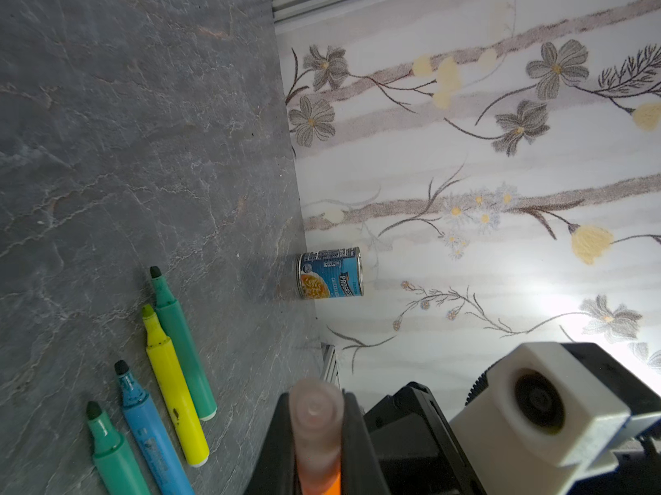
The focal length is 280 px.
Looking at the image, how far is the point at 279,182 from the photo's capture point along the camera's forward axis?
45.1cm

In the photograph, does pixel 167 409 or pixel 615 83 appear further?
pixel 615 83

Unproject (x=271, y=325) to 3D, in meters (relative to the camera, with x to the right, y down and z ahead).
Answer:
(-0.080, 0.098, 0.373)

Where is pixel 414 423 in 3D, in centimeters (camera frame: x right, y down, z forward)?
(4.4, 8.6, 14.9)

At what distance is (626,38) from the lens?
0.51m

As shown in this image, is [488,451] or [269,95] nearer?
[488,451]

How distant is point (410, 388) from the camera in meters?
0.17

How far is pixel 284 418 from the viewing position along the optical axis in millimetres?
77

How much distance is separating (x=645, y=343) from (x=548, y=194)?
1.197ft

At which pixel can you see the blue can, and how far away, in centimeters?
(330, 274), 48.0 centimeters

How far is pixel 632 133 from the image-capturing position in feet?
1.77

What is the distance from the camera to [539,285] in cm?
61.9

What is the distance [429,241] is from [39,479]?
632mm

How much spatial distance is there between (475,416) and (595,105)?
0.66 m

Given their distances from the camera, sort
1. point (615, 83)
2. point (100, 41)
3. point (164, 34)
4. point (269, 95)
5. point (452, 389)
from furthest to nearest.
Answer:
point (452, 389)
point (615, 83)
point (269, 95)
point (164, 34)
point (100, 41)

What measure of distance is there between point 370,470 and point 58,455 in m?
0.16

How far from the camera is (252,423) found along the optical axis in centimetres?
30.0

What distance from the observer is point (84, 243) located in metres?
0.14
